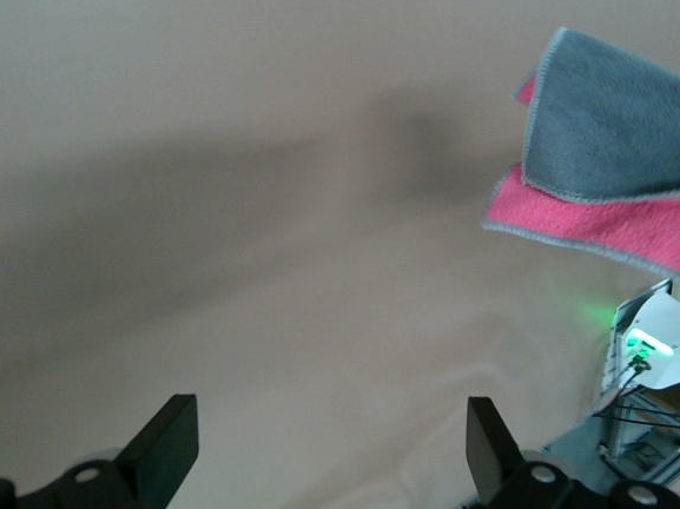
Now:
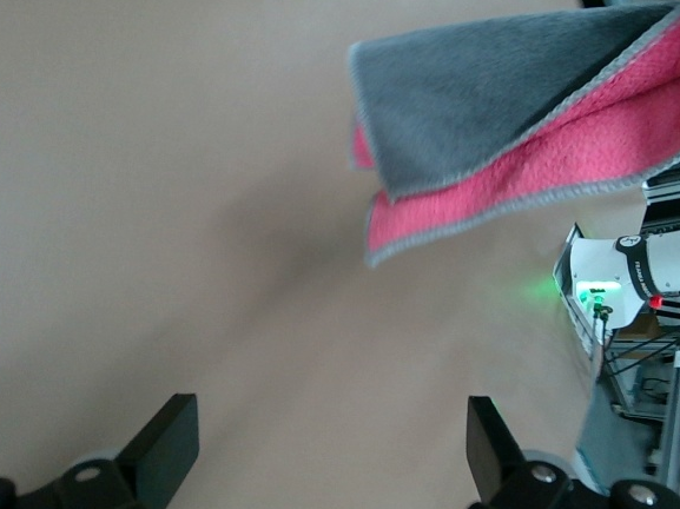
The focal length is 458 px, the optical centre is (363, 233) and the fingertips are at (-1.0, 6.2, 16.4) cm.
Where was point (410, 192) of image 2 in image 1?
[538, 187]
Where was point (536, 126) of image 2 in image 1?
[652, 196]
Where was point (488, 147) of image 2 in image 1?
[612, 188]
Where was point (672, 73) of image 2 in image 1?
out of view
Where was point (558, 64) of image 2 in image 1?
out of view
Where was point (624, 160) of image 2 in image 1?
out of view
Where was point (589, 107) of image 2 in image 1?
out of view
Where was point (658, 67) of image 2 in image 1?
out of view
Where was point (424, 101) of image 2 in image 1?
[587, 124]
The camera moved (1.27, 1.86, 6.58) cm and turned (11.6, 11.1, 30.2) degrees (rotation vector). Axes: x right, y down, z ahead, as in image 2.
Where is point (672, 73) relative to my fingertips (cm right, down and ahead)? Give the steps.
Match in image 1: out of view, so can't triangulate
Depth ≈ 17.2 cm
Right of the camera ≈ 11.8 cm
Down from the camera ≈ -6.1 cm
Offset = (right, down, depth) - fingertips = (11.8, -6.1, 17.2) - (-1.0, 6.2, 16.4) = (12.8, -12.3, 0.8) cm
Between the fingers? no
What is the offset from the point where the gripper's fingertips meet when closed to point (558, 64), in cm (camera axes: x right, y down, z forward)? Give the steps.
Match in image 1: out of view, so can't triangulate
Depth ≈ 20.6 cm
Right of the camera = (x - centre x) × depth / focal length = (558 - 363) × 20.6 / 458 = 8.8 cm
Down from the camera = (y - centre y) × depth / focal length = (64 - 233) × 20.6 / 458 = -7.6 cm
Offset = (right, down, depth) - fingertips = (8.8, -7.6, 20.6) - (-1.0, 6.2, 16.4) = (9.8, -13.8, 4.2) cm
Between the fingers? no
